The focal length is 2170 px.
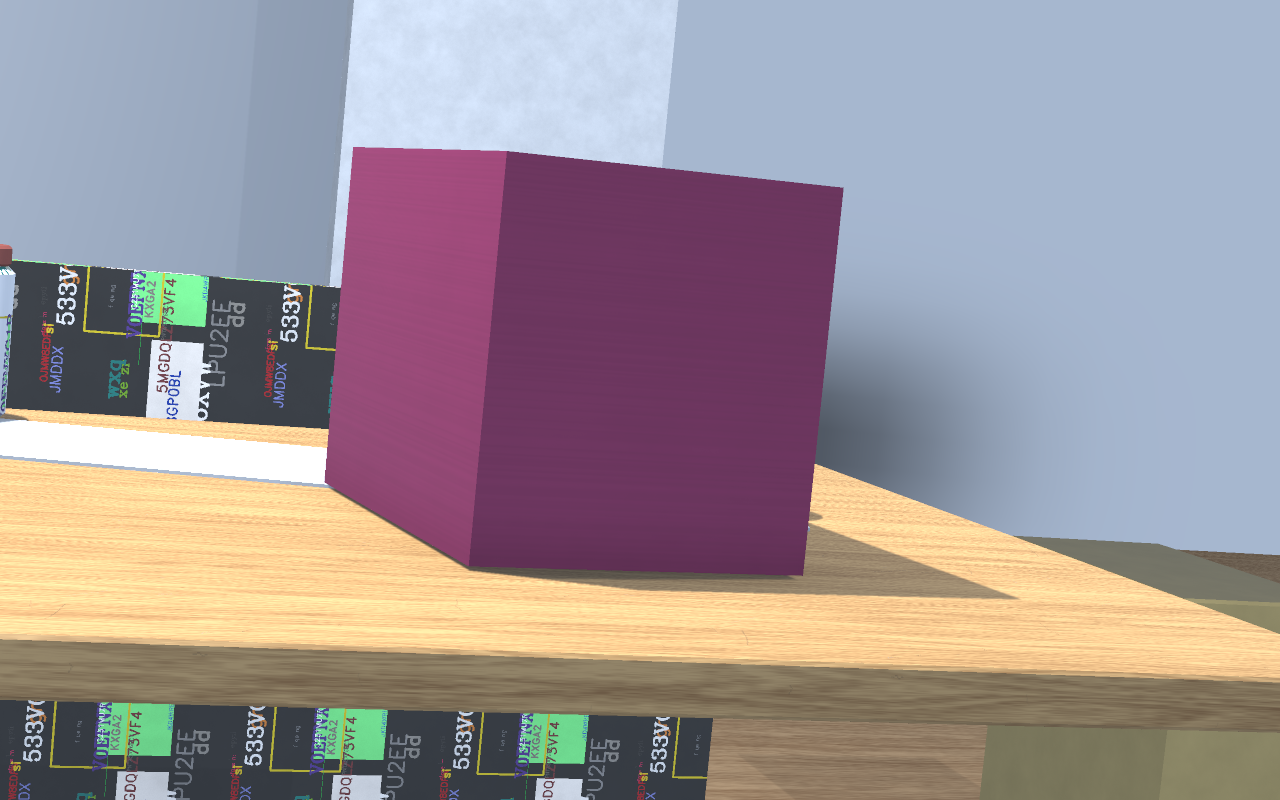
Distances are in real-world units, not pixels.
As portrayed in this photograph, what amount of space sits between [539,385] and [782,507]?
0.164 meters

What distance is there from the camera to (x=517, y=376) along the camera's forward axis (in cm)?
114.7

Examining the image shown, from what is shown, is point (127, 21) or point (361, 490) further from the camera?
point (127, 21)

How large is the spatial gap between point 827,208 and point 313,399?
852mm

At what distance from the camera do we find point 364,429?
1.343 m

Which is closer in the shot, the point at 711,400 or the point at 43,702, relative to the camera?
the point at 711,400

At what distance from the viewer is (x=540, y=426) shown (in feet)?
3.789

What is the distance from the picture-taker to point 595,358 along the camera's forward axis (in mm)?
1163

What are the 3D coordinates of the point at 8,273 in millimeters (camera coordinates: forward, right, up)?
(1560, -455, 91)

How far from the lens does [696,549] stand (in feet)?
3.935

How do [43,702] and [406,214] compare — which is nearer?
[406,214]

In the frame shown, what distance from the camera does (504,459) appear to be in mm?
1149

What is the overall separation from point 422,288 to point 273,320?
2.339 ft

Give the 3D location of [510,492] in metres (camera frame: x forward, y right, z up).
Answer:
(1.153, -0.069, -0.049)

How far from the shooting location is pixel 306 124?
213.06 inches

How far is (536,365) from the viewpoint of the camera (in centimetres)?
115.0

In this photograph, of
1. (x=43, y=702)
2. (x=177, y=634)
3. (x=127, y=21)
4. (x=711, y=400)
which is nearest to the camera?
(x=177, y=634)

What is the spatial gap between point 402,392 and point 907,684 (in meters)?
0.400

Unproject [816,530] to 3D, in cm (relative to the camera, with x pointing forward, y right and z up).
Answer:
(144.0, 11.7, -8.7)

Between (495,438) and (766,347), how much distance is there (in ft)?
0.540

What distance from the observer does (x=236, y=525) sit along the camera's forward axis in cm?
122.3

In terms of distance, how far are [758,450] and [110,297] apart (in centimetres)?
87.2

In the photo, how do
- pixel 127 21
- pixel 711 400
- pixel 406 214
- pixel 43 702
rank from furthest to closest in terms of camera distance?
1. pixel 127 21
2. pixel 43 702
3. pixel 406 214
4. pixel 711 400
